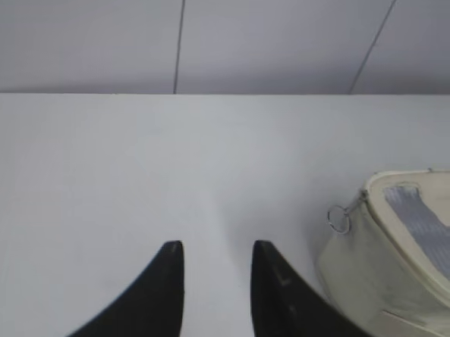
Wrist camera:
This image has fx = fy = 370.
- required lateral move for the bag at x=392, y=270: right
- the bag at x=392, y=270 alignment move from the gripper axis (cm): right 14.9 / down 11.7
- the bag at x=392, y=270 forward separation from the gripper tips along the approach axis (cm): 16.3
